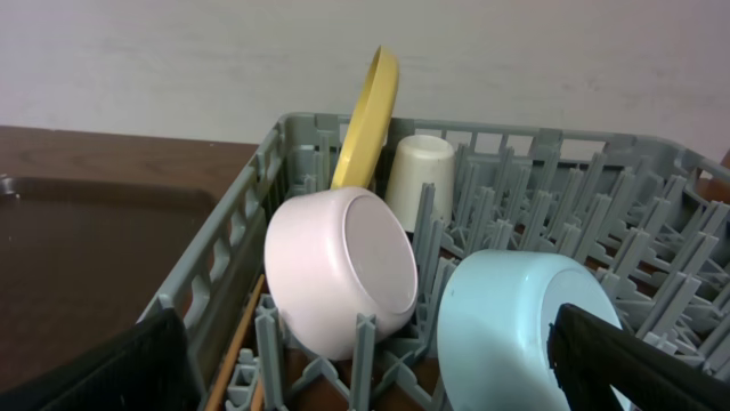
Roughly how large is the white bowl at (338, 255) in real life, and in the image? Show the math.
True span ≈ 10.2 cm
Edge pixels: (300, 196), (379, 339)
Span in pixels = sqrt((379 - 300)^2 + (339 - 196)^2) = 163 px
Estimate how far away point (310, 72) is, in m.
0.551
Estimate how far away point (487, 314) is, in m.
0.182
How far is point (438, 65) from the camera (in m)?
0.542
